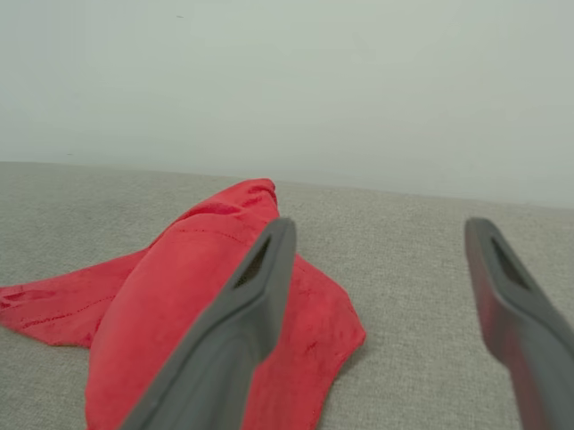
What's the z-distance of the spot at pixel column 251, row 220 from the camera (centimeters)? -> Around 31.7 centimeters.
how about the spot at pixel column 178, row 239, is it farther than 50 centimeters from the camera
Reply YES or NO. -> NO.
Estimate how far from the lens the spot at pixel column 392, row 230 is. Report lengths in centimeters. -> Around 40.3 centimeters.
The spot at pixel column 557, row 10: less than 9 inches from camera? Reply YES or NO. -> NO.
